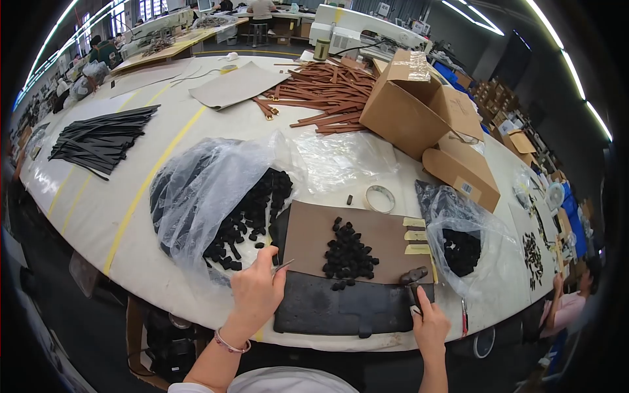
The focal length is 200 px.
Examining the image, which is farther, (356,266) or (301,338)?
(356,266)

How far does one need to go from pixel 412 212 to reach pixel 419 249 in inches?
4.71

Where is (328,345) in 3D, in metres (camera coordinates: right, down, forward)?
(0.035, 0.275, 0.299)

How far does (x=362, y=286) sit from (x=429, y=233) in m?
0.200

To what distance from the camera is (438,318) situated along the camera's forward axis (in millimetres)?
263

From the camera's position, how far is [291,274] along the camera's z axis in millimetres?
353

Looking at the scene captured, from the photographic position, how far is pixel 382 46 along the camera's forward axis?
1.139 metres

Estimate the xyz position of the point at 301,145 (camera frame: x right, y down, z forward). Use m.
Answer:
(-0.024, -0.147, 0.562)

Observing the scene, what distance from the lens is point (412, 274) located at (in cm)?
35.5

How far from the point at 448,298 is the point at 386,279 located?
0.753 ft

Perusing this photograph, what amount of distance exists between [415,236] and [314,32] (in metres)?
1.437

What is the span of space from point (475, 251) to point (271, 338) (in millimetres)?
628

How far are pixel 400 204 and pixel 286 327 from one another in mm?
403

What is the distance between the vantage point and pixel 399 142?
1.991ft

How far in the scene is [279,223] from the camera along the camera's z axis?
1.317 feet

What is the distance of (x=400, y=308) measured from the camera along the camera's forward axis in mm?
342

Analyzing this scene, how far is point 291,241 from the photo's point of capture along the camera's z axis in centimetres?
38.3

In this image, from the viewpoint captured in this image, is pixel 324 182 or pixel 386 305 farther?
pixel 324 182

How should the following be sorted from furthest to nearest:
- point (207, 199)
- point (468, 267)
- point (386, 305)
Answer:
point (468, 267)
point (386, 305)
point (207, 199)

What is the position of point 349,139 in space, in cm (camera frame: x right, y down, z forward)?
(12.5, -18.0, 60.7)

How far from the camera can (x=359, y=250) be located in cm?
38.7

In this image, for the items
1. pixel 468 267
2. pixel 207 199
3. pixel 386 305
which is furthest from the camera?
pixel 468 267
